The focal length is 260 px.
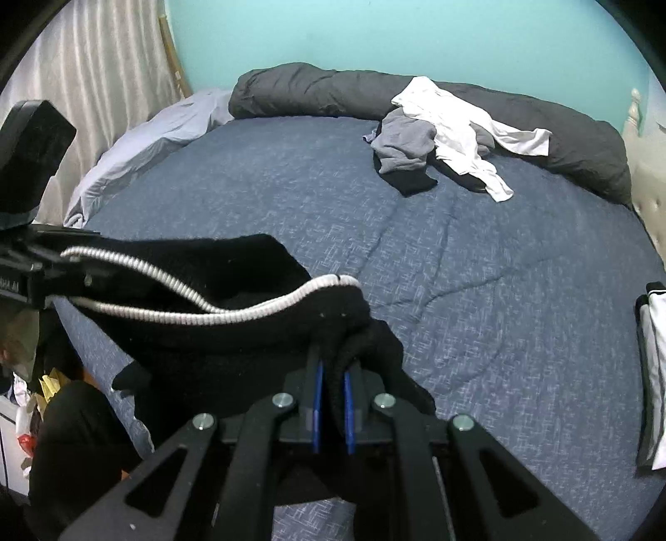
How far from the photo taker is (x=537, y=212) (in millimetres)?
465

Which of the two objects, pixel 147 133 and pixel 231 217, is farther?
pixel 147 133

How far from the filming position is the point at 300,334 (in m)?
0.12

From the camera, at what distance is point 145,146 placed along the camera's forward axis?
745mm

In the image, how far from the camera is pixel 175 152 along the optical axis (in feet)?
2.83

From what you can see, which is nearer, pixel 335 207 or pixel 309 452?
pixel 309 452

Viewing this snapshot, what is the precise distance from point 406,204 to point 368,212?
0.09 metres

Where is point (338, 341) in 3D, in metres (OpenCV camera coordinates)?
(0.003, 0.023, 0.106)

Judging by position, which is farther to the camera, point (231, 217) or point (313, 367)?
point (231, 217)

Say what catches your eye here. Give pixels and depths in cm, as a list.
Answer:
- bed (458, 271): 37.8 cm

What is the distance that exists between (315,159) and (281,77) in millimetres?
646

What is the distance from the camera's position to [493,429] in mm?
226

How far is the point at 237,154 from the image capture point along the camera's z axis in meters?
0.74

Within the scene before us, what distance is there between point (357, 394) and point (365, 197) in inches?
19.35

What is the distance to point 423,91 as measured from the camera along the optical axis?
66.5 cm

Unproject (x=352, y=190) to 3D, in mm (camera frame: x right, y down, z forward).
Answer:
(46, -208, 532)

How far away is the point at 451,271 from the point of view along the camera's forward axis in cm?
38.0

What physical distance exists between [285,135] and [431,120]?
51.0cm
